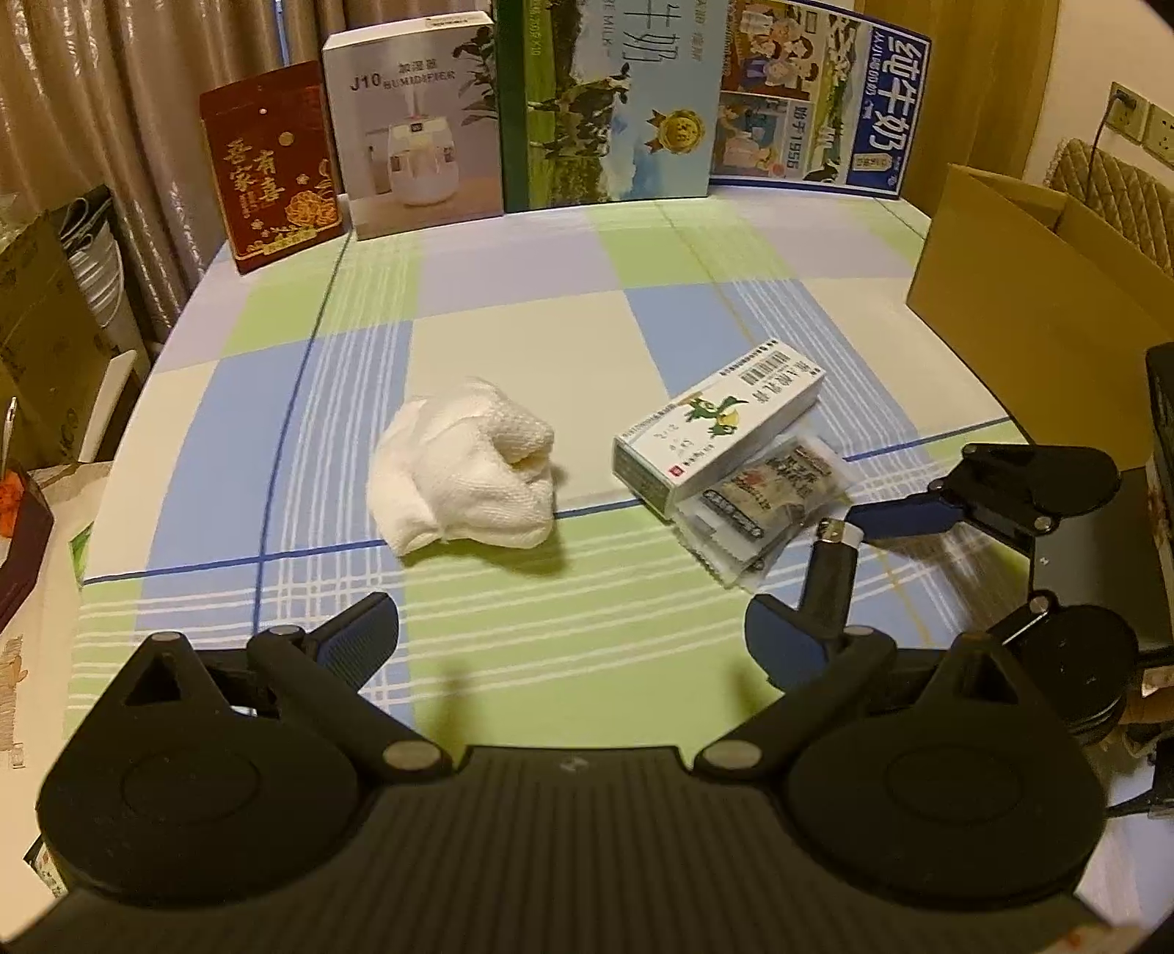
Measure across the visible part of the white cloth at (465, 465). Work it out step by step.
Physical size ≈ 8.1 cm
Edge pixels: (369, 471), (549, 460)
Apparent size = √((549 - 369)² + (471 - 460)²) = 180 px
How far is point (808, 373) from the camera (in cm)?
27.5
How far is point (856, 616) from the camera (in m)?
0.212
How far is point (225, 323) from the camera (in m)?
0.354
